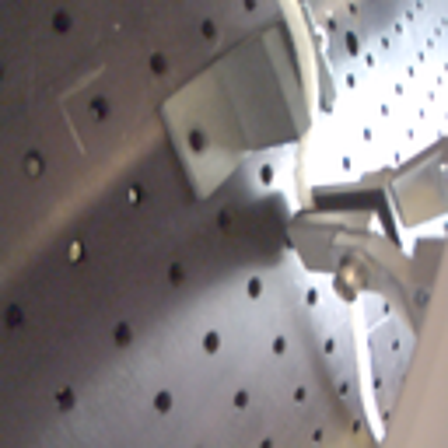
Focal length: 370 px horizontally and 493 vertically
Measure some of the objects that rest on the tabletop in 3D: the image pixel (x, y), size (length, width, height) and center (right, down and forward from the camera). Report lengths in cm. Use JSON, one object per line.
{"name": "metal angle bracket", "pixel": [250, 99], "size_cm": [4.7, 2.9, 2.9], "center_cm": [0.7, -3.0, 12.4]}

